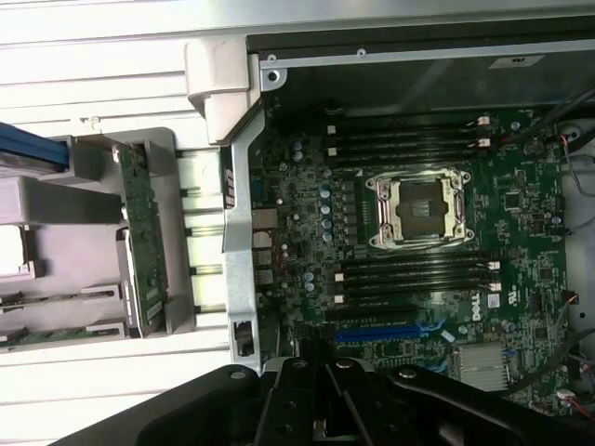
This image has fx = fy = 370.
The distance separating the square metal socket at (424, 209) and pixel (553, 191) is roughly 13.2 centimeters.
Pixel (96, 373) has a depth from the camera of 37.1 centimeters.
The z-distance from the camera to the green motherboard at (307, 203) is 35.3 centimeters.
